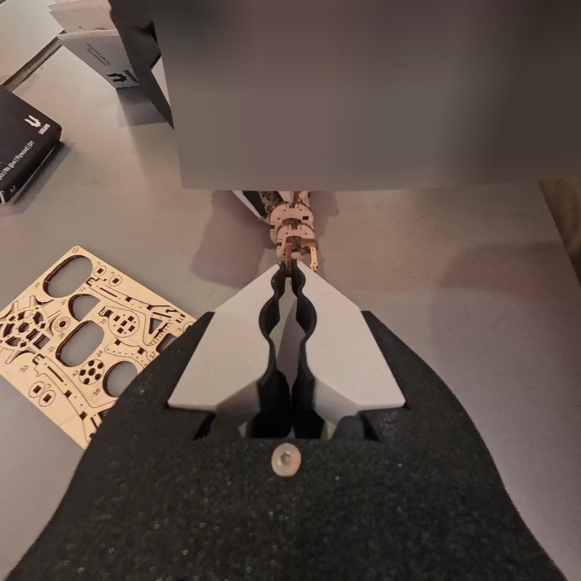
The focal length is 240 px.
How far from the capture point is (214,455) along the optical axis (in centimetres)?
5.0

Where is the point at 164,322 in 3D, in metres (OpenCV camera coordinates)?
(-0.086, 0.022, 0.167)

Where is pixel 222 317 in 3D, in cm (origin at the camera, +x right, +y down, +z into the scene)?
(-2.6, 1.0, 9.3)

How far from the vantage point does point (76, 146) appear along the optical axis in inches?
9.91

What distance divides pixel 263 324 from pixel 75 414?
0.463ft

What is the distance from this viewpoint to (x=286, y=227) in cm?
15.1

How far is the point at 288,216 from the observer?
156 millimetres

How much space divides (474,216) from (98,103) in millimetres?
418

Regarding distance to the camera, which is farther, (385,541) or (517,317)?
(517,317)

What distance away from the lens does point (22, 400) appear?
5.92 inches

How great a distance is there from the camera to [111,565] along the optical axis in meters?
0.038

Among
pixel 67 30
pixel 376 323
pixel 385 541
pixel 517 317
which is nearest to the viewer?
pixel 385 541

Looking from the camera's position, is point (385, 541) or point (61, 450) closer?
point (385, 541)

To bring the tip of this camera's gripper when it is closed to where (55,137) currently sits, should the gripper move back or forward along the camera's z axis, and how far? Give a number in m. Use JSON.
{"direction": "forward", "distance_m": 0.087}

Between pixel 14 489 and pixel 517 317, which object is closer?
pixel 14 489

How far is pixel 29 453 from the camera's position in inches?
5.46

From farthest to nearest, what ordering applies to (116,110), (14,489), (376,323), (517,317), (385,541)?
(116,110) → (517,317) → (14,489) → (376,323) → (385,541)

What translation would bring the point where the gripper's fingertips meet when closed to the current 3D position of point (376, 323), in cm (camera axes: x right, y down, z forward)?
(3.2, 2.7, -6.1)

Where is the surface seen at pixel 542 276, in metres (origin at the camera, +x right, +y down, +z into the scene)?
(0.187, -0.010, 0.181)

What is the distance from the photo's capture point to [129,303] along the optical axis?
0.173 m

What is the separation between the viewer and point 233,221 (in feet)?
0.682

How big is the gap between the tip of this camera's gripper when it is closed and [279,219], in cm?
3.2

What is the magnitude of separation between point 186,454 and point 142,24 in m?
0.201

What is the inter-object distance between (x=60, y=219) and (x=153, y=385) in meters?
0.232

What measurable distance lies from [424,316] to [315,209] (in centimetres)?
12.2

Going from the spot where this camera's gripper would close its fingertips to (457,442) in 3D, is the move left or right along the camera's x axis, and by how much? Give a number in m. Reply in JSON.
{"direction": "right", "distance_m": 0.039}

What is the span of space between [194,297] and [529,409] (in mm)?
224
